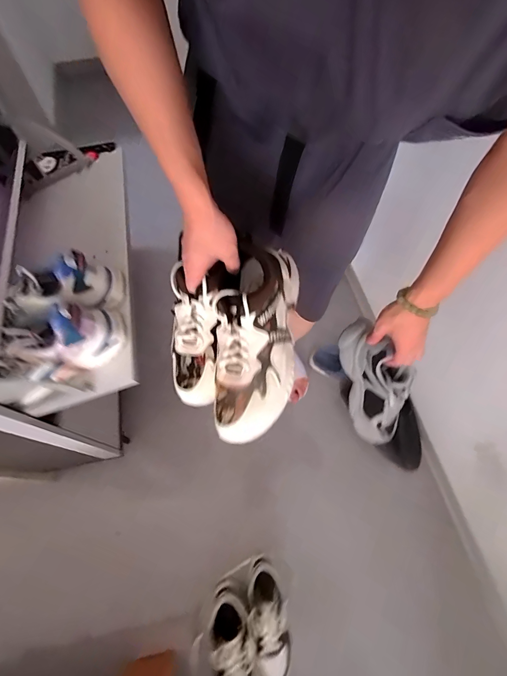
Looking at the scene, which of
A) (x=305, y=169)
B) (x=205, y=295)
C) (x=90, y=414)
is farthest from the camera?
(x=90, y=414)

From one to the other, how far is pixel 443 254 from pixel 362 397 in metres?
0.342

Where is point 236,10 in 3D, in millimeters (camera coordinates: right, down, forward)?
(-17, -328, 344)

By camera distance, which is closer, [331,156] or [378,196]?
[331,156]

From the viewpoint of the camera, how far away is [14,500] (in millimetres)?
1229

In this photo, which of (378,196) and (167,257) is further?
(167,257)

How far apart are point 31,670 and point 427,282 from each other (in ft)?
6.878

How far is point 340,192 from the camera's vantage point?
1.970 feet

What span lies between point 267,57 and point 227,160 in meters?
0.167

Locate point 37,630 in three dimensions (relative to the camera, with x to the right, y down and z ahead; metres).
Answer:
(-0.948, 1.282, 1.506)

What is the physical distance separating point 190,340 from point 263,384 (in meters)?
0.146

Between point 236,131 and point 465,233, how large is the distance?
0.363 metres

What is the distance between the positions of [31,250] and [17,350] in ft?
1.442

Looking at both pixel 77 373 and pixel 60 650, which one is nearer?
pixel 77 373

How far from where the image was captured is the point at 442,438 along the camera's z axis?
41.23 inches

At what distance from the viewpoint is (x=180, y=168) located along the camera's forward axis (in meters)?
0.406

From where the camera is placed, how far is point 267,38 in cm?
37.1

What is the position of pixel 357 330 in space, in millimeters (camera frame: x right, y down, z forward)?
(202, -14, 668)

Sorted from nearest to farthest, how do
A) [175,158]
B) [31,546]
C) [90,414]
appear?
[175,158]
[90,414]
[31,546]

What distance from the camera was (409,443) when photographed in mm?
1151

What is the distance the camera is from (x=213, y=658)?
87.1 centimetres

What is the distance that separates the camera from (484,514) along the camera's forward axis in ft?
2.778

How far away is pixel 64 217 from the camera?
922 millimetres
